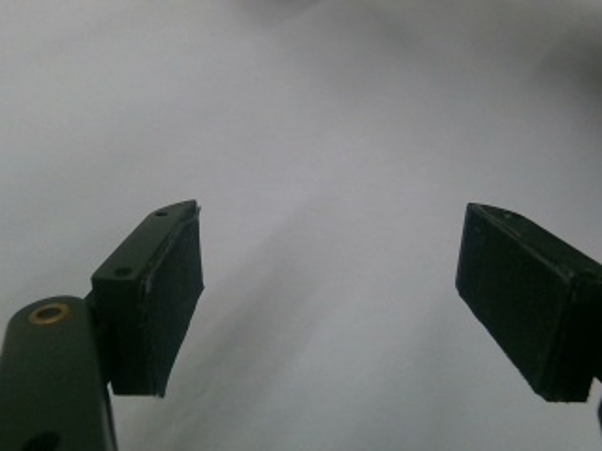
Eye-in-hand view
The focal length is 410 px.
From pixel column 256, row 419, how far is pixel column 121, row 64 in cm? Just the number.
17.3
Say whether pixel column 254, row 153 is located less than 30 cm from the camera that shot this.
yes
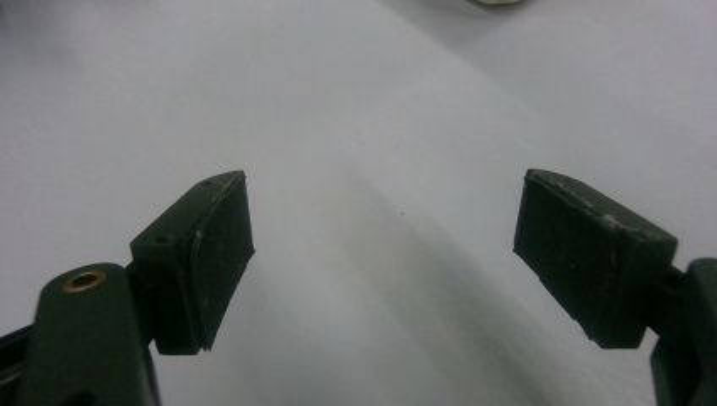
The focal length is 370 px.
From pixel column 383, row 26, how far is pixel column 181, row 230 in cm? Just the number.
16.8
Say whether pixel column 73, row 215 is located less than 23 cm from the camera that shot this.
yes
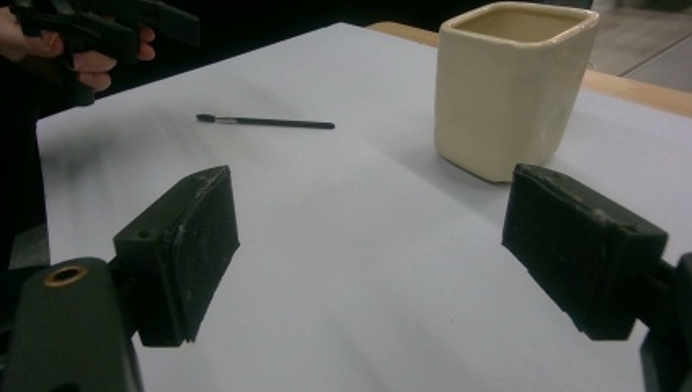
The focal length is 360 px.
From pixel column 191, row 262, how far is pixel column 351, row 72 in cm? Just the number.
44.2
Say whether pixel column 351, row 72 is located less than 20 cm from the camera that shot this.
no
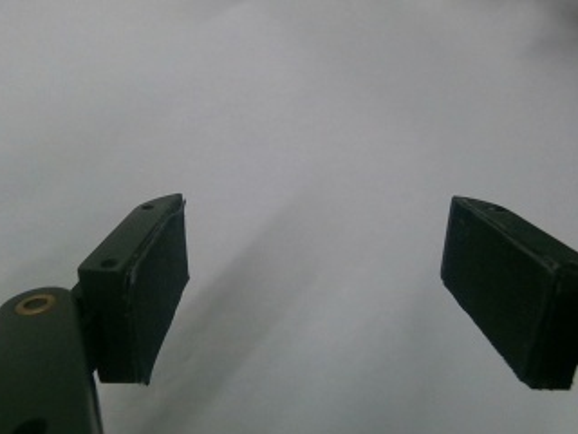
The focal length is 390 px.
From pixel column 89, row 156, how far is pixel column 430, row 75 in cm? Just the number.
18.1
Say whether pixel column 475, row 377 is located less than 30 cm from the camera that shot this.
yes
